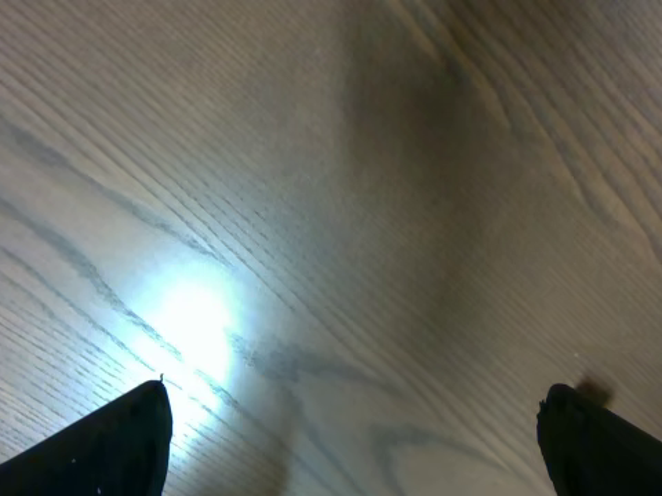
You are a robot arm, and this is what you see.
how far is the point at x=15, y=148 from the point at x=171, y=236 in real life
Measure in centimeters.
10.1cm
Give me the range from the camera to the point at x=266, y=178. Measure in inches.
11.1in
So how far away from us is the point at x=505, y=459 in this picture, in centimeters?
32.5cm
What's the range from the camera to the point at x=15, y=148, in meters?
0.272m
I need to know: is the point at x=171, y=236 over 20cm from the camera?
yes
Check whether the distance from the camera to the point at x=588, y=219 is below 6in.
no
